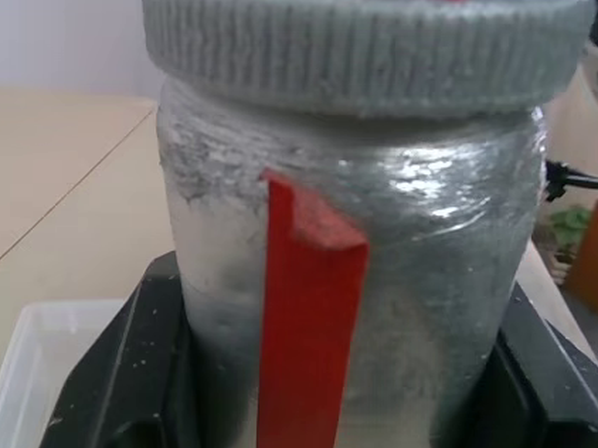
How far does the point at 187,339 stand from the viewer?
0.07 meters

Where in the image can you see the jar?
(352,314)

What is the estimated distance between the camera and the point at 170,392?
59 mm

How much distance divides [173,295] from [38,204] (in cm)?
42.6

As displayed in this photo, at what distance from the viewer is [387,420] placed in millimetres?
64

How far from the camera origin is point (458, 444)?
7.4 centimetres

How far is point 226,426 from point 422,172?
0.04 m

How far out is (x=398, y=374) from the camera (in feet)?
0.20

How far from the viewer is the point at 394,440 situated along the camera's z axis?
0.218 ft

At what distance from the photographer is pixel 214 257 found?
0.06m

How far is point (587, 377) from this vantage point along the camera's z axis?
0.07 meters

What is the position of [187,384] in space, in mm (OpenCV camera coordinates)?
(-14, 20, 67)

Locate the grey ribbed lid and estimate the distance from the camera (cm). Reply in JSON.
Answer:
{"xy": [366, 24], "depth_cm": 5.0}

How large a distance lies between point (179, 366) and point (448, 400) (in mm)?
32

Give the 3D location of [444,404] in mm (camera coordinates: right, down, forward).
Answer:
(17, 22, 66)
